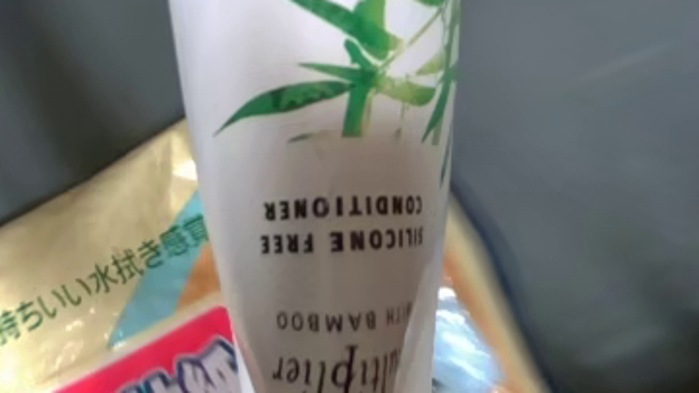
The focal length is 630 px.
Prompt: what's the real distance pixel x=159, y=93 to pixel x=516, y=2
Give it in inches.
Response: 3.9 in

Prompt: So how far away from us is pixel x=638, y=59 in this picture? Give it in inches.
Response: 7.0 in

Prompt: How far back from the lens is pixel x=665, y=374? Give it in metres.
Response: 0.193 m

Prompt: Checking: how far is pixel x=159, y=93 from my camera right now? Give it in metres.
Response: 0.168 m

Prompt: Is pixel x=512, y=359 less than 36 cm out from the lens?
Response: Yes

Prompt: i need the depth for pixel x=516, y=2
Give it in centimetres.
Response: 17.2 cm

